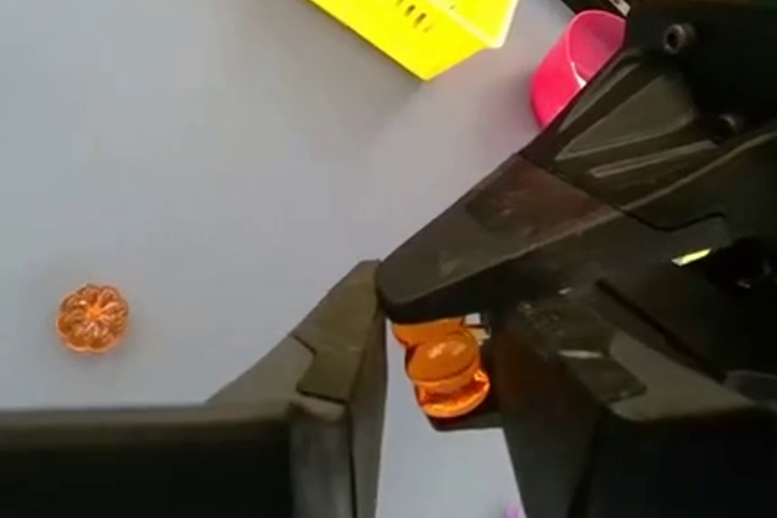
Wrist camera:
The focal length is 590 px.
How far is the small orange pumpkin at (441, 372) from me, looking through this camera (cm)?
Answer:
around 9 cm
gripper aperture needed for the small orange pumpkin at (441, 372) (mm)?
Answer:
around 12 mm
